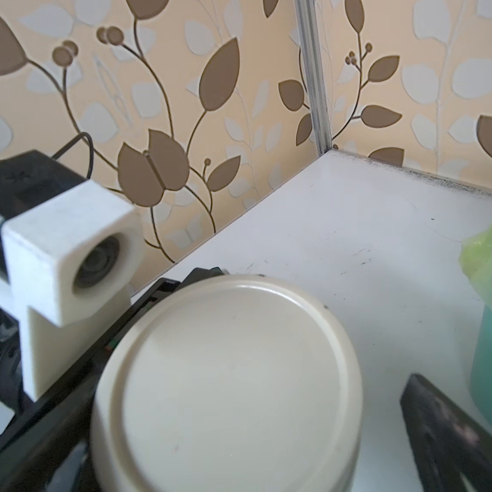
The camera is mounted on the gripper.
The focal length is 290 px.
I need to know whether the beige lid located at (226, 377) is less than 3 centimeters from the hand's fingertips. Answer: Yes
